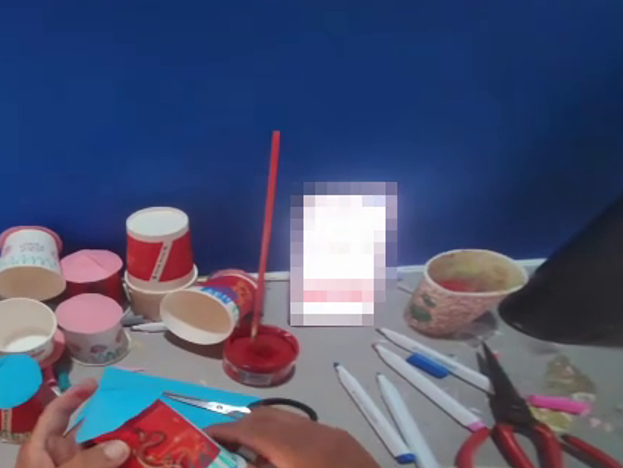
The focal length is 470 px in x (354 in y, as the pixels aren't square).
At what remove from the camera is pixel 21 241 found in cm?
38.5

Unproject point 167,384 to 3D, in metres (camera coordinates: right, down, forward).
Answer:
(-0.109, 0.168, 0.383)

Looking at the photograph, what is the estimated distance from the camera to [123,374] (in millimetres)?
392

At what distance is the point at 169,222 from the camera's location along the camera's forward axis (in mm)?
408

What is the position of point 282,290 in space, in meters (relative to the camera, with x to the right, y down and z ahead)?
(-0.023, 0.075, 0.529)

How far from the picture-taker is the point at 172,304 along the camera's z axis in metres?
0.42

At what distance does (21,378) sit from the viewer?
0.940ft

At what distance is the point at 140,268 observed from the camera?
41.7 centimetres

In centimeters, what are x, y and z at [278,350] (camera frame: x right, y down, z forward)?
(-1.9, 13.0, 42.3)

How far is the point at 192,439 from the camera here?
25.2cm

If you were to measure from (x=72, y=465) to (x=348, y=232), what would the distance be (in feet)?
2.25

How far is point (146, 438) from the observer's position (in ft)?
0.77

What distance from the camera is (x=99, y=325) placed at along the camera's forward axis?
1.225 ft
